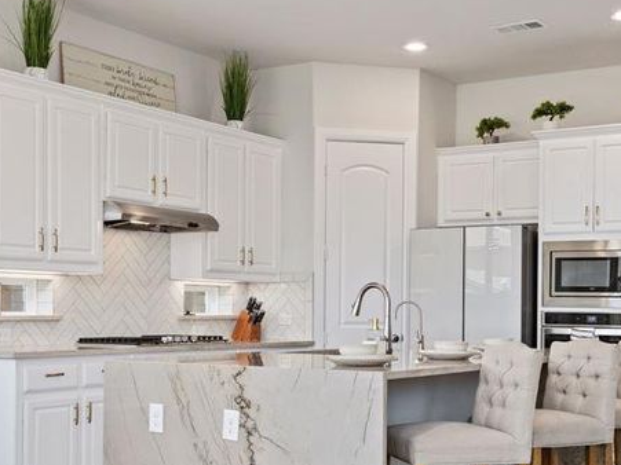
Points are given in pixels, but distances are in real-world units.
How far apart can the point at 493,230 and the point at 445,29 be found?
4.68ft

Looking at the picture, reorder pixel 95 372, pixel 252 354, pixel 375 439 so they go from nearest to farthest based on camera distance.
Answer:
pixel 375 439
pixel 252 354
pixel 95 372

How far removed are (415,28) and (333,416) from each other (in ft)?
11.1

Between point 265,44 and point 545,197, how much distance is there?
7.13 feet

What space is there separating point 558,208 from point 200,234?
7.97ft

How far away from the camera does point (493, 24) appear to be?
20.0 ft

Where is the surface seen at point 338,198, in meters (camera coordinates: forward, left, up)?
(7.11, -0.20, 0.24)

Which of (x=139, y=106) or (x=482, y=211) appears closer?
(x=139, y=106)

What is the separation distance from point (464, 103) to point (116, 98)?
2.95 meters

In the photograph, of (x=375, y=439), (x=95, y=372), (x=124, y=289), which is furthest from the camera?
(x=124, y=289)

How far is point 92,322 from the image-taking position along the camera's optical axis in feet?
19.9

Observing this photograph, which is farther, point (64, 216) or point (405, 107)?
point (405, 107)

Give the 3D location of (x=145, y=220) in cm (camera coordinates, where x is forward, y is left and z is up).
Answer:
(587, 97, 6)

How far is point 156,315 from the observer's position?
258 inches

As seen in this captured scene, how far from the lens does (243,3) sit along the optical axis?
19.2ft

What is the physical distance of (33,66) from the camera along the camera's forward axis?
5465mm

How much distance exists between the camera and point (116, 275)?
6253 mm

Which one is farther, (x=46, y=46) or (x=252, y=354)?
(x=46, y=46)

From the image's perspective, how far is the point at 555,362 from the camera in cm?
450

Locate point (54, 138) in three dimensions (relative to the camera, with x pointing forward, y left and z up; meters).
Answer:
(5.47, 1.39, 0.51)

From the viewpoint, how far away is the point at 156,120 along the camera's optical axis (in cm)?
615

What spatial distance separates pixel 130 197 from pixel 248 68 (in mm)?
1693

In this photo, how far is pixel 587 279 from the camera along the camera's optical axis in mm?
6392
